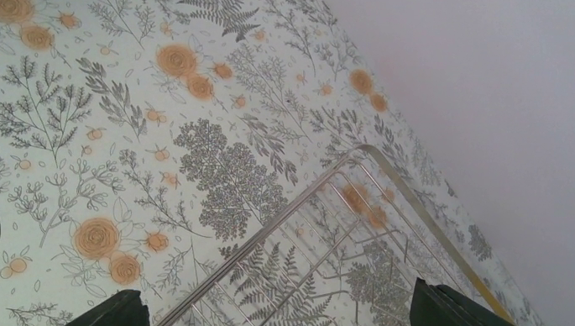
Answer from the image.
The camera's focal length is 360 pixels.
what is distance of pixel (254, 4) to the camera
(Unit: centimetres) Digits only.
50.6
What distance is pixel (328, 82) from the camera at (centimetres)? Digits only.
51.7
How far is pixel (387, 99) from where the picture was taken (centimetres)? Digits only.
55.4
